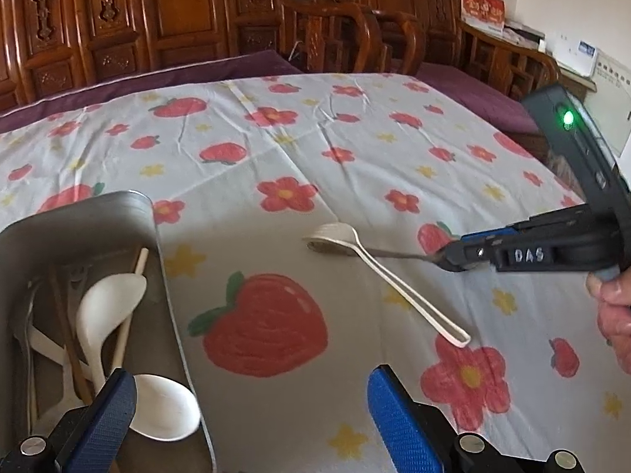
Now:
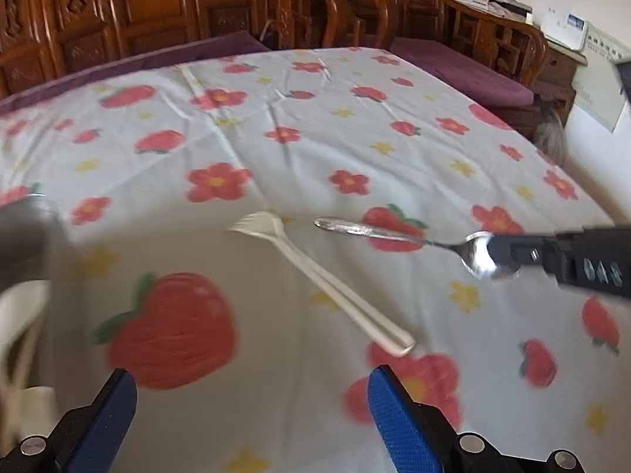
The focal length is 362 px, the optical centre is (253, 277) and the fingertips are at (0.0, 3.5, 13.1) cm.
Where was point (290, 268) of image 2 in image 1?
[368, 272]
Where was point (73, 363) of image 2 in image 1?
[186, 352]
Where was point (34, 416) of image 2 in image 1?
[142, 404]
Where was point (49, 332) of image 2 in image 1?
[154, 322]
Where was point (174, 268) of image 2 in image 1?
[261, 269]
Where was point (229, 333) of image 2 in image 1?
[320, 326]
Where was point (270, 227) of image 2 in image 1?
[350, 236]
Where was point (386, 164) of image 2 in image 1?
[431, 186]
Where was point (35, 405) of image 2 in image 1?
[142, 393]
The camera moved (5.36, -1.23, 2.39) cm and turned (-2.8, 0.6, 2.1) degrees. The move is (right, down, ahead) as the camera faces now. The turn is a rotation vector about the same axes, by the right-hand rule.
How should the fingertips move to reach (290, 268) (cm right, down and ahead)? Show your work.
Match in image 1: (368, 272)
Lens distortion: small
Corrected for the turn = (368, 272) rotated by (2.8, -0.6, -2.1) degrees = (363, 250)
Shift in x = 363 - 290 = 73 px
Pixels from centre = 363 - 253 = 110 px
Depth = (focal length * move right - pixels from centre * move ahead) / shift = (362 * 5.36 - 110 * 2.39) / 73 = (1940.32 - 262.9) / 73 = 1677.42 / 73 = 23.0 cm
Right of the camera = (x - centre x) * depth / focal length = (290 - 253) * 23.0 / 362 = 2.4 cm
Down from the camera = (y - centre y) * depth / focal length = (268 - 277) * 23.0 / 362 = -0.6 cm
From the fingertips = (right, down, depth) - fingertips = (2.4, -0.6, 23.0) - (0.0, 3.5, 13.1) = (2.4, -4.1, 9.9) cm
Between the fingers? no
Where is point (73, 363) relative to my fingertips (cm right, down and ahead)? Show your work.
Match in image 1: (186, 352)
Lens distortion: too large to triangulate
Depth by eye ~ 16.2 cm
Right of the camera ~ -9.0 cm
Down from the camera ~ 4.3 cm
From the fingertips = (right, down, depth) - fingertips = (-9.0, 4.3, 16.2) - (0.0, 3.5, 13.1) = (-9.0, 0.8, 3.1) cm
Between the fingers? no
